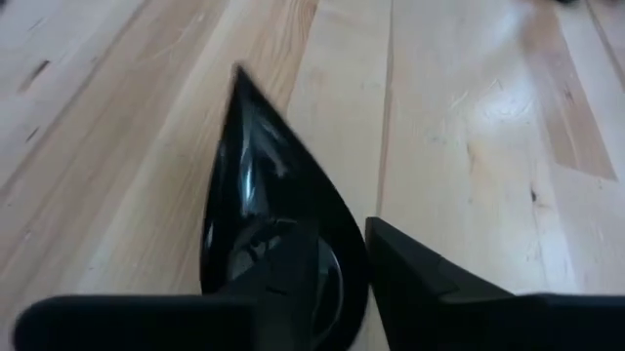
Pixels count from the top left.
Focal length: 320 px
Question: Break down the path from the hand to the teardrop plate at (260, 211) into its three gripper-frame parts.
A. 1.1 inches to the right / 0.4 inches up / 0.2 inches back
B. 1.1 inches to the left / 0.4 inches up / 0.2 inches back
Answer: B

